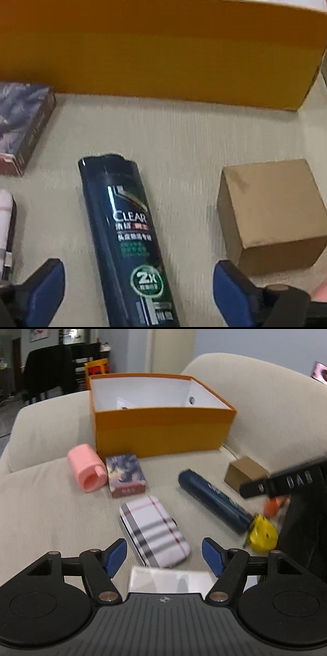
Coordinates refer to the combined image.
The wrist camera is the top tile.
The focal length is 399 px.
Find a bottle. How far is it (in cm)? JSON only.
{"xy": [133, 262], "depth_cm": 22.9}
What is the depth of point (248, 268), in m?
0.236
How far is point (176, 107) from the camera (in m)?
0.352
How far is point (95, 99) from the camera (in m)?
0.362
